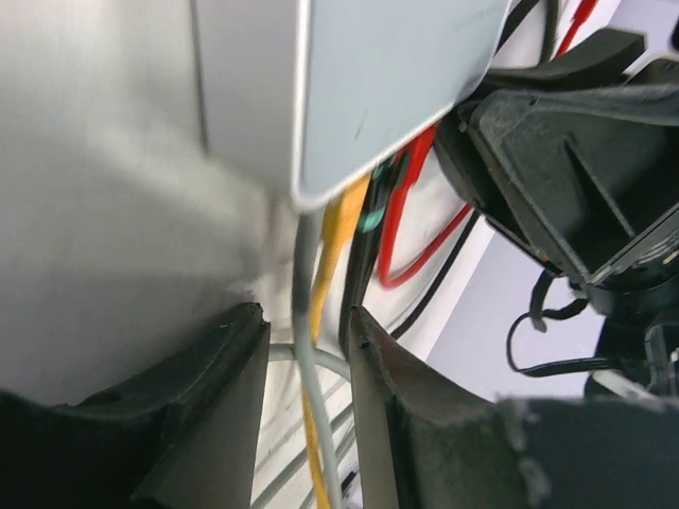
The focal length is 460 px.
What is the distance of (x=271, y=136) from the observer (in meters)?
0.081

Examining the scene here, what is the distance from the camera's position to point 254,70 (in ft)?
0.245

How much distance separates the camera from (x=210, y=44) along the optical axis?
0.077 m

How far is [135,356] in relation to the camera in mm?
108

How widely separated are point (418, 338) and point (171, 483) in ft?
1.679

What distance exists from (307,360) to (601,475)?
14.3 cm

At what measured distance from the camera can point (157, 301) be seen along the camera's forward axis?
0.105 m

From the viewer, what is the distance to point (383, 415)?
2.90 inches

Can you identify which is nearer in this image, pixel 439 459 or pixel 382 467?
pixel 439 459

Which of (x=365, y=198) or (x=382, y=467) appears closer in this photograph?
(x=382, y=467)

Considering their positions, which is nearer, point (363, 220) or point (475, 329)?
point (363, 220)

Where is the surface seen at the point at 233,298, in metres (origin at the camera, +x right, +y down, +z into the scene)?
(-0.031, 0.013, 0.134)

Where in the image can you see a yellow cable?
(331,266)

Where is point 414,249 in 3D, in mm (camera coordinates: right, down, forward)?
(48, -3, 299)

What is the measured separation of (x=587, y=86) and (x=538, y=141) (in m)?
0.066

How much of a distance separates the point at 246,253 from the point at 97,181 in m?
0.056

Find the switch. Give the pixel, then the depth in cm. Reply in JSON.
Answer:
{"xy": [383, 86], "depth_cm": 9.4}

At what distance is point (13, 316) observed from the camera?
74 millimetres

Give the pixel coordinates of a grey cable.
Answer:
(306,276)

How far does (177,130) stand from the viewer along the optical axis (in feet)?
0.277
